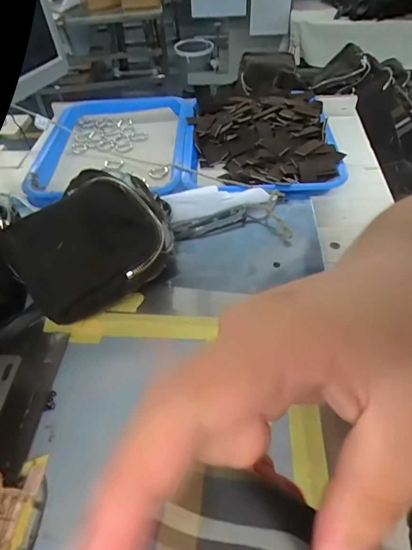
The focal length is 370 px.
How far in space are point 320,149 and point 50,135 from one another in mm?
422

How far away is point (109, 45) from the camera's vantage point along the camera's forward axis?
2.438 meters

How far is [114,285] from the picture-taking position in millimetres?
361

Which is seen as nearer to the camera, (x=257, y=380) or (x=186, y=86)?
(x=257, y=380)

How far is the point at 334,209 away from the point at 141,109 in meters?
0.399

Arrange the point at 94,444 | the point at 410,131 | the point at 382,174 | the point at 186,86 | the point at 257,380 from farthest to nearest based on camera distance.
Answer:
the point at 186,86 → the point at 410,131 → the point at 382,174 → the point at 94,444 → the point at 257,380

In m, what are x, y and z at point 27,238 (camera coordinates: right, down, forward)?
(-0.170, -0.035, 0.351)

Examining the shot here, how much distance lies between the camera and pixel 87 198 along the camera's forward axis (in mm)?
373

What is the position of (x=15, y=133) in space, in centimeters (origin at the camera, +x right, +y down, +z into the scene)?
(-34.6, -25.6, 66.9)

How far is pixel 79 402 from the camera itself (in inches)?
12.22

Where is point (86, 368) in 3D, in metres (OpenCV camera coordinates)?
(-0.107, 0.084, 0.334)

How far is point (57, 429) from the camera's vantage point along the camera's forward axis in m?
0.301

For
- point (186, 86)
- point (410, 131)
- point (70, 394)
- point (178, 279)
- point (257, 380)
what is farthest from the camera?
point (186, 86)

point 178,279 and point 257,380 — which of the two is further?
point 178,279

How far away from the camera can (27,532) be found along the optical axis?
0.850 feet

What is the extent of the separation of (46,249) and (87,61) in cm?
255.9

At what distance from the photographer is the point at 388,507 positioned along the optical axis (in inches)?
4.51

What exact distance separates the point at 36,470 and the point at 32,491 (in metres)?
0.014

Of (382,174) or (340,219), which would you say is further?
(382,174)

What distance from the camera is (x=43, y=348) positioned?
350mm

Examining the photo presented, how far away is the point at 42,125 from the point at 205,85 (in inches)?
79.43

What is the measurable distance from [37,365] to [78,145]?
1.336 feet

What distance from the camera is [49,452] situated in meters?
0.290
